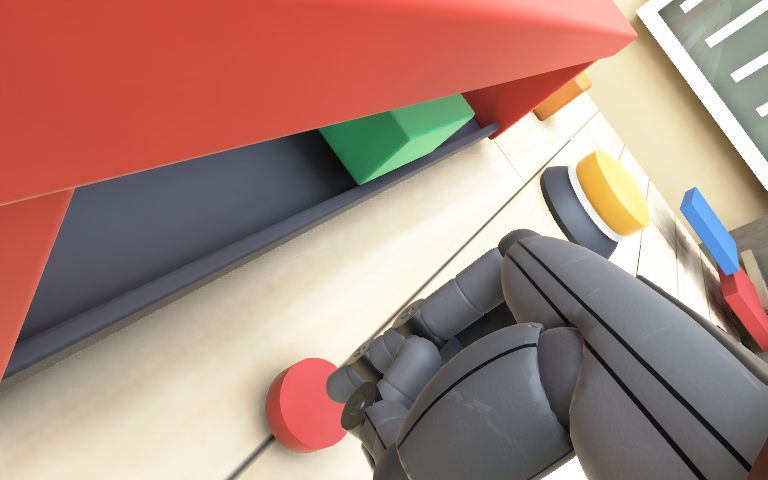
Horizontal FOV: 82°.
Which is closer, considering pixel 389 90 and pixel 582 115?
pixel 389 90

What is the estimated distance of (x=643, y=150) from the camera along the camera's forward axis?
1516 mm

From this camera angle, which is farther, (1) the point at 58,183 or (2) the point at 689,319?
(2) the point at 689,319

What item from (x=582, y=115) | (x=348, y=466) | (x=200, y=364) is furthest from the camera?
(x=582, y=115)

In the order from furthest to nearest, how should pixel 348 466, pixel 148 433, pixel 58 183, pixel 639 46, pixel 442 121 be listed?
1. pixel 639 46
2. pixel 442 121
3. pixel 348 466
4. pixel 148 433
5. pixel 58 183

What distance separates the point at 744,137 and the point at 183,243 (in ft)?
5.411

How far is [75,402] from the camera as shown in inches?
5.71

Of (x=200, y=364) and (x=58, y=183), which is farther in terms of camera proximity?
(x=200, y=364)

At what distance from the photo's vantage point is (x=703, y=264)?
0.976 m

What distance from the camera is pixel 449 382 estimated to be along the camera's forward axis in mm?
82

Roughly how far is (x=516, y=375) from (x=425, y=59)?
53mm

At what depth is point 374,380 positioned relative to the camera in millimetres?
138

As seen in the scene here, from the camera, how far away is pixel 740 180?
1.411 m

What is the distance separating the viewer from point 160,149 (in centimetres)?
3.9

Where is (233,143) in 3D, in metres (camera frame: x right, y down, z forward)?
(-0.016, -0.010, 0.048)

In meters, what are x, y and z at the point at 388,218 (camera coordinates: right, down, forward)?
(0.003, -0.015, 0.304)

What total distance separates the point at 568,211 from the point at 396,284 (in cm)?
30.7

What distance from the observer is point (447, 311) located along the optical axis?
12.6cm

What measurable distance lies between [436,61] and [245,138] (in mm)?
35

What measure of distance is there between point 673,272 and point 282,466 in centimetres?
79.4

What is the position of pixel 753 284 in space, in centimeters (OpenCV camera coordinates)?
(78.5, 9.5, 94.2)

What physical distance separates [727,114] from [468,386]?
1.647 m

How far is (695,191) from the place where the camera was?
88.9 centimetres
